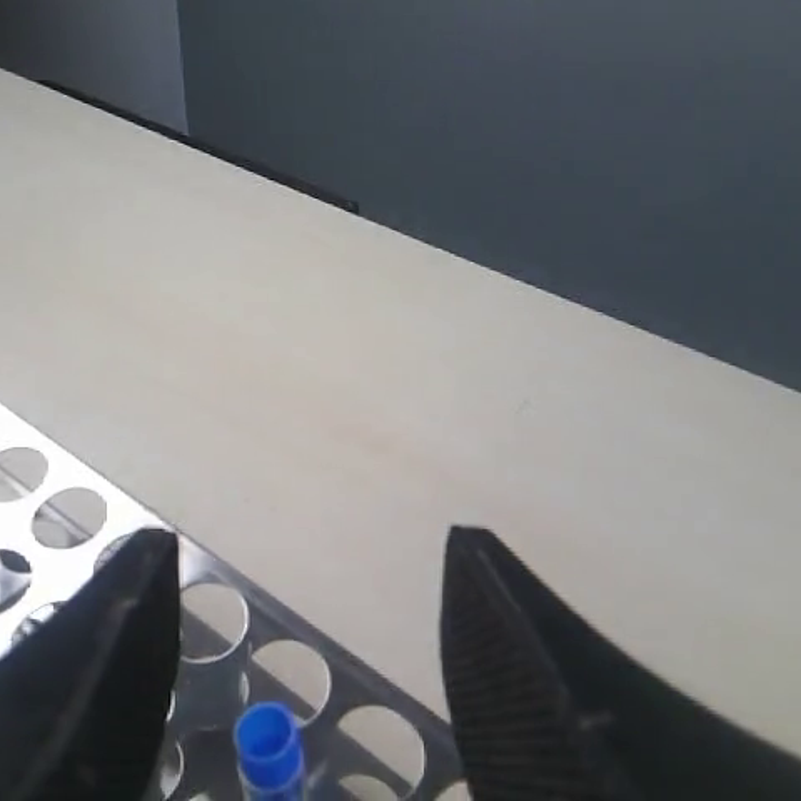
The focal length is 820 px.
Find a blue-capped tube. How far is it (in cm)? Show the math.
Position in the image: (266, 735)
Endpoints: (238, 753), (303, 750)
Apparent size = √((303 − 238)² + (753 − 750)²) = 65 px
True size ≈ 1.3 cm
Depth = focal length × true size / apparent size = 820 × 1.3 / 65 = 16.4 cm
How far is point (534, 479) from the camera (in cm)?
37.3
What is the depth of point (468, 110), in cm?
80.4
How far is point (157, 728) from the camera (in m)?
0.106
